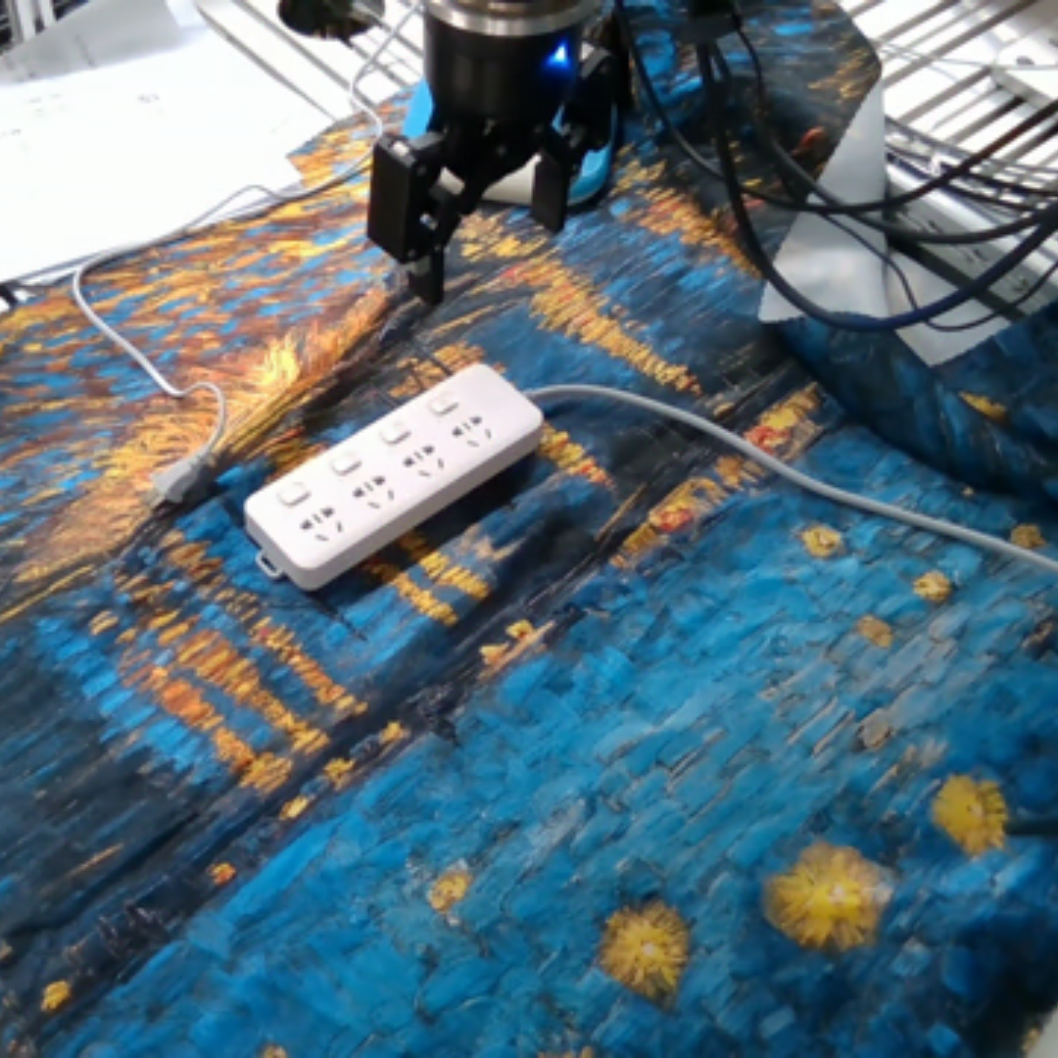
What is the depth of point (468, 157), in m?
0.660
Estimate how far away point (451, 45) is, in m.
0.612
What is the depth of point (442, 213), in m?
0.674
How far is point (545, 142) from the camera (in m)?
0.685
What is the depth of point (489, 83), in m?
0.617
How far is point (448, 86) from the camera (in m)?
0.629
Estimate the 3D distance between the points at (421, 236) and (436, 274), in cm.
2.8
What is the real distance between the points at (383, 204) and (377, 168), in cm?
1.8
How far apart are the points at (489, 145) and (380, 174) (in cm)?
5.5
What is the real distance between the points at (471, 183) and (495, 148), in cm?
2.1
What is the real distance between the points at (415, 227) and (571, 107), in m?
0.127
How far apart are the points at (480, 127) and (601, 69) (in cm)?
8.0
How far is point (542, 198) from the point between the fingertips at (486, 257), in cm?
4.6
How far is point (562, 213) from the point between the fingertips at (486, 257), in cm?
4.9
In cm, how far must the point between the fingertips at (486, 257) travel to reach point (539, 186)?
4.9
